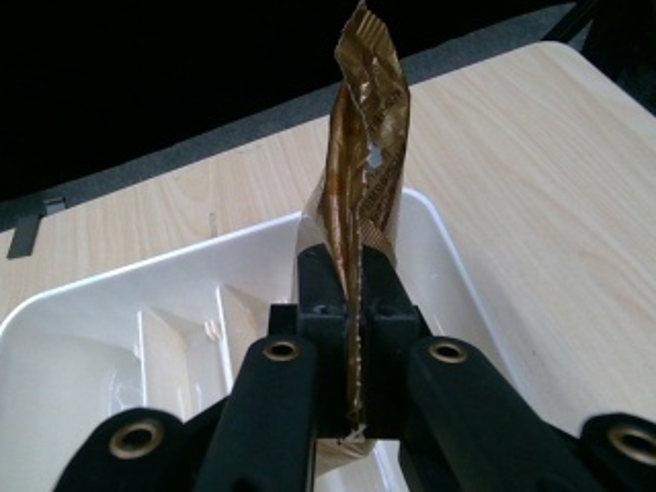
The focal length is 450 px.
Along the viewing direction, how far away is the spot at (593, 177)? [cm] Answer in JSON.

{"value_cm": 33.8}

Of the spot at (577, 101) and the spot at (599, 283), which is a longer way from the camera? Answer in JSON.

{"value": "spot at (577, 101)"}

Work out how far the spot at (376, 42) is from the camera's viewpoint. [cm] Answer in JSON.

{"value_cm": 9.6}

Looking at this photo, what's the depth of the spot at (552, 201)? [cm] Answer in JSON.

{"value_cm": 33.1}

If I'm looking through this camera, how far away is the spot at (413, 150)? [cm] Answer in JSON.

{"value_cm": 37.3}

